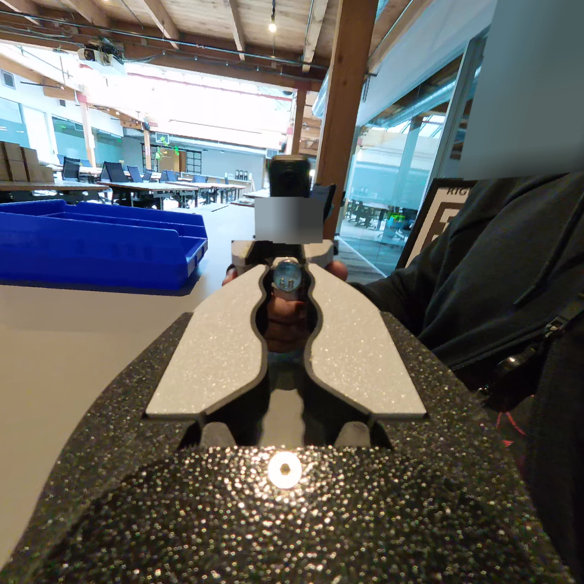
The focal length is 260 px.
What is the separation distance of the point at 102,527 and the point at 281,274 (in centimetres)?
10.6

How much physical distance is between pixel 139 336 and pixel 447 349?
329 mm

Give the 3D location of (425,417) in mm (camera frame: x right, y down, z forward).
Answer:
(32, 30, 64)

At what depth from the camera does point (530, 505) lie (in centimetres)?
5.2

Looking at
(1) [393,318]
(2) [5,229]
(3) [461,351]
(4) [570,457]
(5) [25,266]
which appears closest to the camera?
(1) [393,318]

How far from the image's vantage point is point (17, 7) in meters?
3.980

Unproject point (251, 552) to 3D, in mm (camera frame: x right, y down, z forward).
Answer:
(-6, 40, 41)

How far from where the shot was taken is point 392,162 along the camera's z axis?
14.239ft

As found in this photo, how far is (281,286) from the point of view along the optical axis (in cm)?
13.5

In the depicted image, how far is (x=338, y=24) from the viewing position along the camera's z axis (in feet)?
4.493

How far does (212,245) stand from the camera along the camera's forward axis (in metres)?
0.769

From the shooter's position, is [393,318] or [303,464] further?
[393,318]

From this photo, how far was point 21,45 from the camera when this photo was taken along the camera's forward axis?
14.305ft

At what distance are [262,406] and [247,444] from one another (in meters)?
0.147

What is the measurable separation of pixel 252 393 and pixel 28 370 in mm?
282

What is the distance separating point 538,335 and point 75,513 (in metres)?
0.266

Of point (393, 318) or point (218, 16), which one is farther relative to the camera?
point (218, 16)

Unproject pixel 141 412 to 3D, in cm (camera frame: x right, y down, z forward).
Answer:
(-3.6, 2.9, 6.3)

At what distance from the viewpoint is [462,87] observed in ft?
8.065

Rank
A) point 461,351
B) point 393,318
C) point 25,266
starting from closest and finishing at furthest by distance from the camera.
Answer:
point 393,318 < point 461,351 < point 25,266

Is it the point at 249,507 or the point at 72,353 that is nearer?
the point at 249,507

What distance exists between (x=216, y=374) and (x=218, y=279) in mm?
462

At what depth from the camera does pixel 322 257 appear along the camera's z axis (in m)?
0.174
